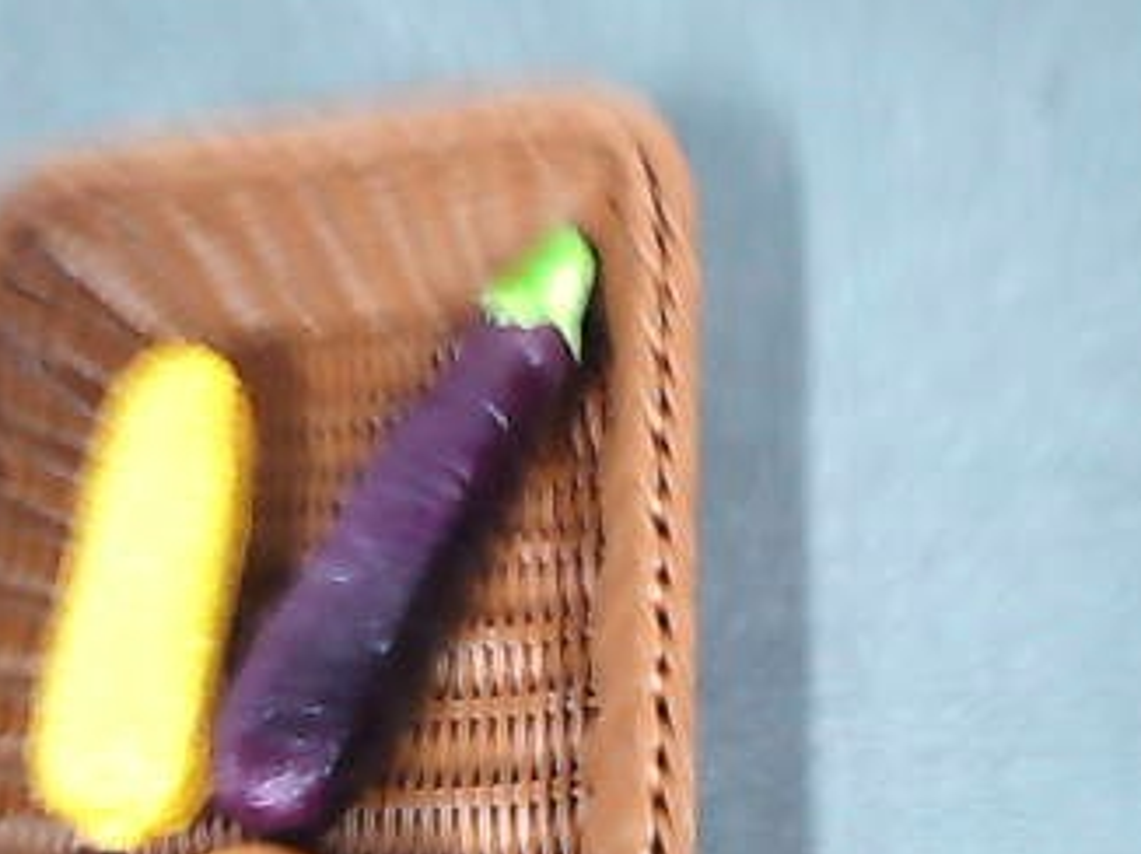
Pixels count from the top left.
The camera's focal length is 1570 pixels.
Question: How much length does the yellow corn have (cm)? Round it.
Answer: 13

Question: Checking: how far is the yellow corn near (155, 554) from the purple eggplant near (341, 649) (cm)? Round it.
Answer: 6

Question: I'm curious how wide the yellow corn is. Answer in cm. Round it.
Answer: 4

